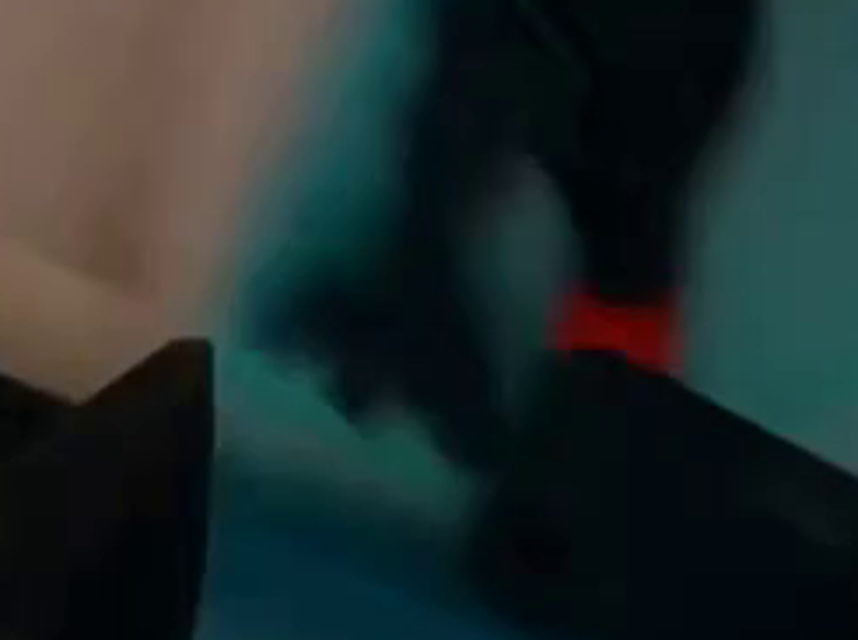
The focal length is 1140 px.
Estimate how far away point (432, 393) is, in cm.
24.4
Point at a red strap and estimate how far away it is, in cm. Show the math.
Position in the image: (628, 320)
Edges: (554, 331), (677, 336)
Size in the image = √((677 − 554)² + (336 − 331)²) = 123 px
Physical size ≈ 2.3 cm
Depth = focal length × physical size / size in the image = 1140 × 2.3 / 123 = 21.3 cm
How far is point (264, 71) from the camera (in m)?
0.216
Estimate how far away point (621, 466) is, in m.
0.089
